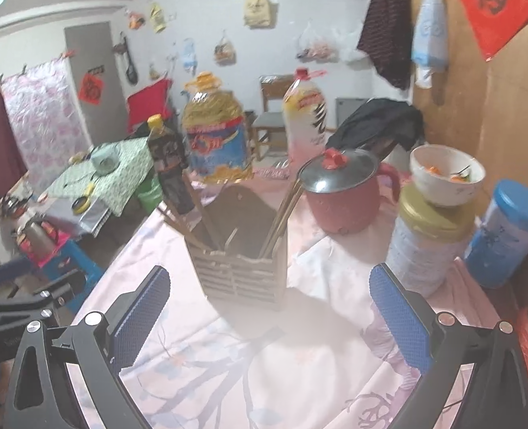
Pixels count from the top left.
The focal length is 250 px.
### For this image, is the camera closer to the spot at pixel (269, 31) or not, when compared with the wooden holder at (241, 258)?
no

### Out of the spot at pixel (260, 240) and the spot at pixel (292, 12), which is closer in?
the spot at pixel (260, 240)

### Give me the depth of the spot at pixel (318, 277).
42.6 cm

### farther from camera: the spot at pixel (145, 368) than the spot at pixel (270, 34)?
no

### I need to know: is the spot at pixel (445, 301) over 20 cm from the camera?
yes

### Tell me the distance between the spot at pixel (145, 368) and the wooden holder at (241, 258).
25.9 cm

